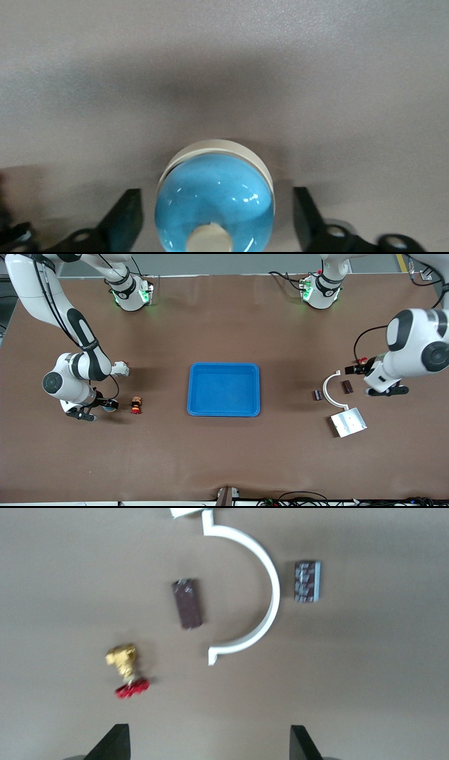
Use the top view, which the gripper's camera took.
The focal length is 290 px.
Measure the gap from the fingertips to the bell at pixel (216, 204). [mm] 43 millimeters
